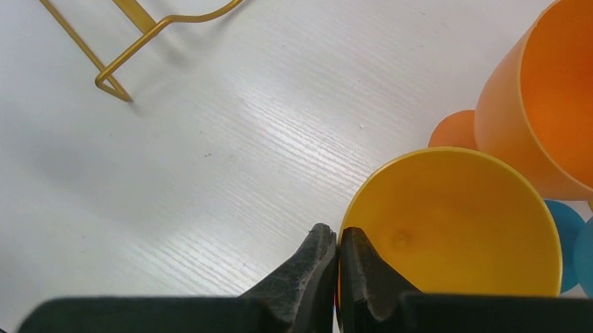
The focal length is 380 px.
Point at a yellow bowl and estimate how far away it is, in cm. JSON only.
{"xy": [452, 216], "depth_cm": 16.7}
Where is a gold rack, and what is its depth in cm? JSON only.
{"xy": [116, 90], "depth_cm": 29.9}
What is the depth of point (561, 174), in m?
0.137
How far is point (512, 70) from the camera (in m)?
0.144
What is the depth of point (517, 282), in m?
0.147
